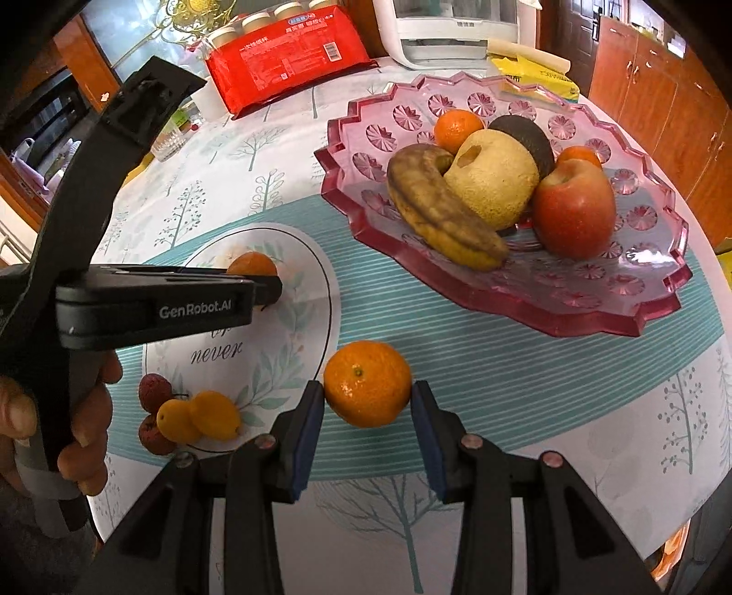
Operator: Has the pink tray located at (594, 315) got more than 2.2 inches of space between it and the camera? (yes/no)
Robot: yes
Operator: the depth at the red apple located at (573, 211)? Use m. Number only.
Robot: 0.123
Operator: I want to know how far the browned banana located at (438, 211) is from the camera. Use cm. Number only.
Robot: 12.8
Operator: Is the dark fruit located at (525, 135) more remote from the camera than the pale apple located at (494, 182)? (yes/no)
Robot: yes
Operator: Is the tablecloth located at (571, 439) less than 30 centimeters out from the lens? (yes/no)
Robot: yes
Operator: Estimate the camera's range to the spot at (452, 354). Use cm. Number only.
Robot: 16.0
